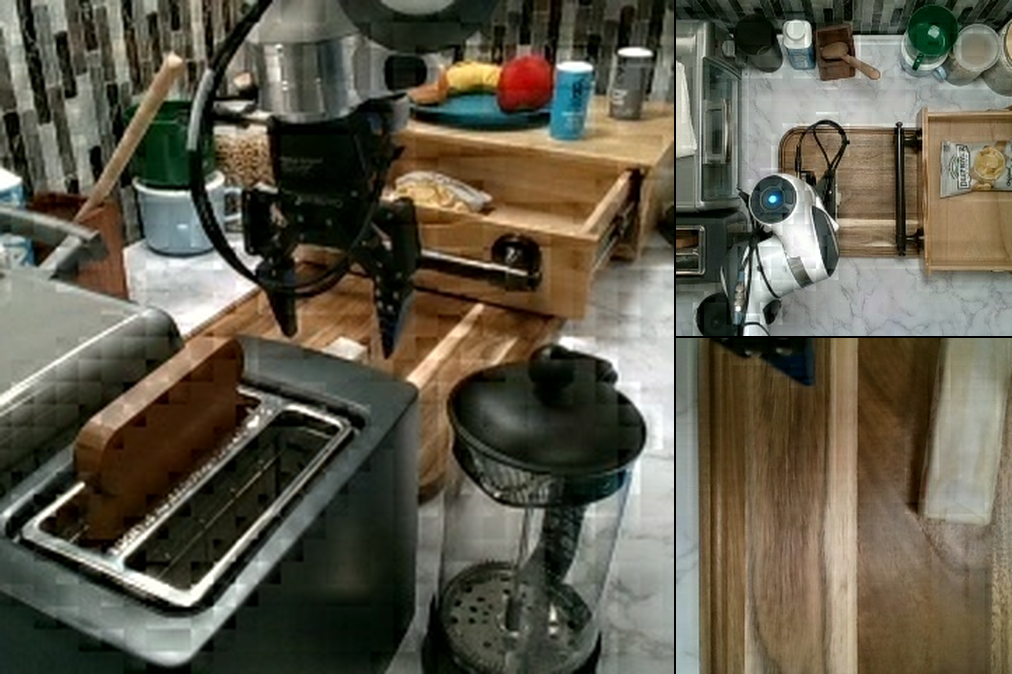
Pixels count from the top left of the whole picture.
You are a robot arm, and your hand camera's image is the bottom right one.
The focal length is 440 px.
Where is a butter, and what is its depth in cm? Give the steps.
Position in the image: (965, 422)
Endpoints: (931, 419), (1003, 429)
Apparent span = √((1003 − 931)² + (429 − 419)²) = 73 px
Actual span ≈ 3.5 cm
Distance from the camera = focal length × actual span ÷ apparent span = 440 × 3.5 ÷ 73 = 21.1 cm
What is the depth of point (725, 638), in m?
0.256
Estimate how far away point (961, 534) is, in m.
0.242
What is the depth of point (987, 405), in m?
0.213
